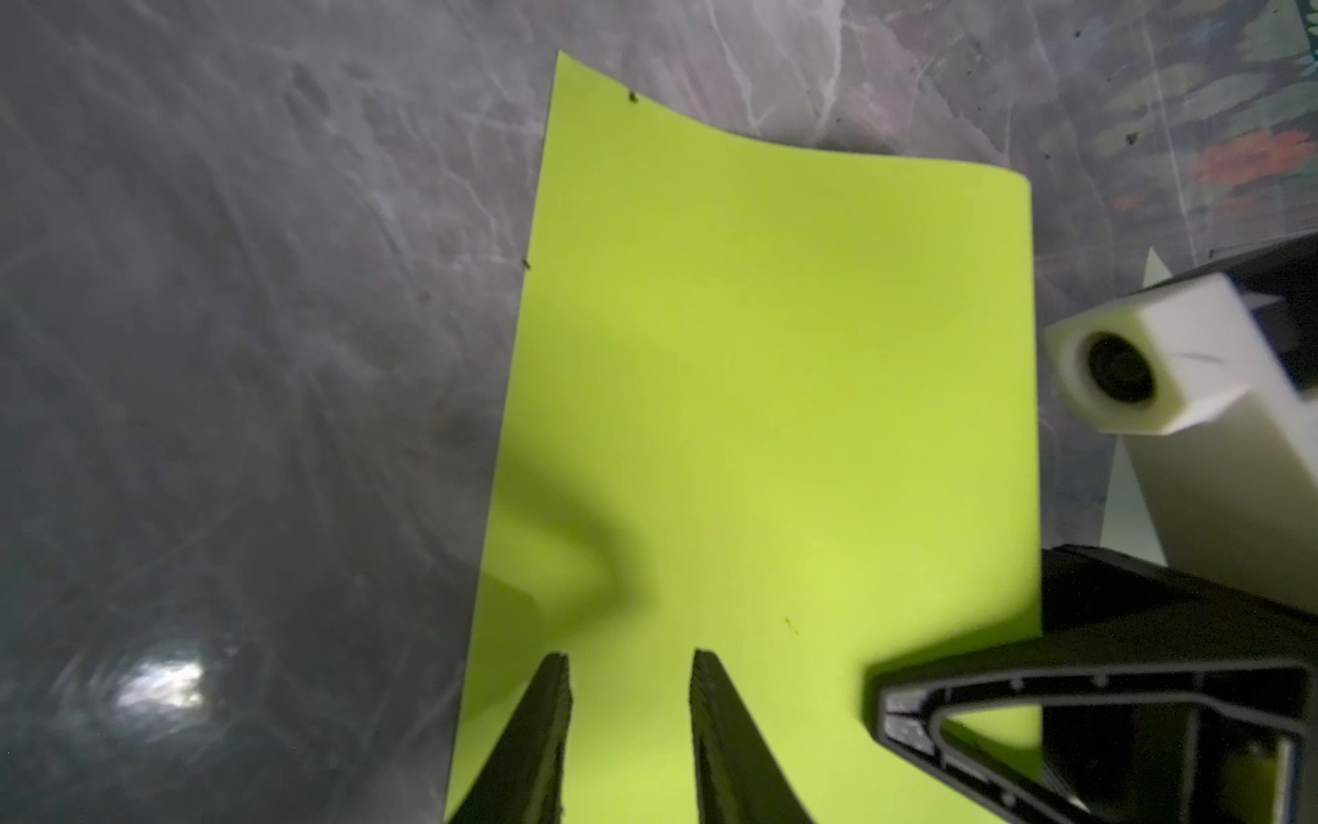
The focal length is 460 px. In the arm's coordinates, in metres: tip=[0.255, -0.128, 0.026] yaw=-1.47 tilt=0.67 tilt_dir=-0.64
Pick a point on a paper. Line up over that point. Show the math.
Paper: at (769, 391)
Where the gripper would land: (609, 645)
Offset right in the image ≈ 0.043 m
Offset up in the image ≈ 0.056 m
Image right, in the arm's axes = (cos(yaw), sin(yaw)) = (cos(-1.47), sin(-1.47)) = (0.101, -0.995)
Image up, in the arm's axes = (-sin(yaw), cos(yaw)) = (0.995, 0.101)
Move = offset right · image right + offset up · image up = 0.043 · (0.101, -0.995) + 0.056 · (0.995, 0.101) = (0.060, -0.037) m
Goal = tip + move = (0.255, -0.128) + (0.060, -0.037) = (0.315, -0.165) m
Distance to move = √(0.060² + (-0.037)²) = 0.070 m
Lined up to begin with (within 0.02 m)? 0.070 ≥ 0.02, so no
